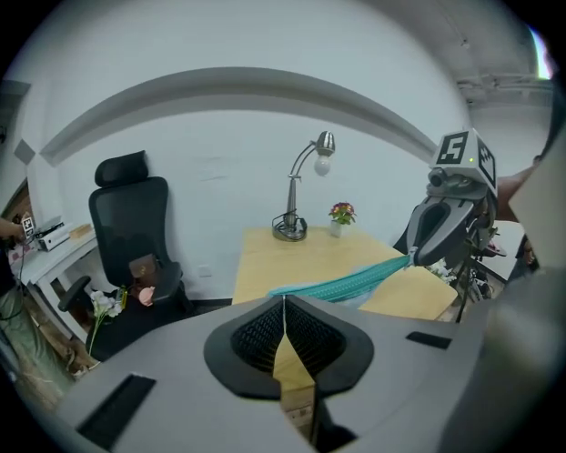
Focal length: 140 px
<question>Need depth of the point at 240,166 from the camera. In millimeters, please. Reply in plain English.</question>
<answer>The camera sees the point at 240,166 at a depth of 682 mm.</answer>
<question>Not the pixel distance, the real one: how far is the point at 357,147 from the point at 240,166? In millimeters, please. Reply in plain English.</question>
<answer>The distance separating the point at 357,147 and the point at 240,166 is roughly 762 mm.</answer>
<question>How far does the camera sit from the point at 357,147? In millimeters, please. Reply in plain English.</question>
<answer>The distance between the lens and the point at 357,147 is 787 mm.</answer>
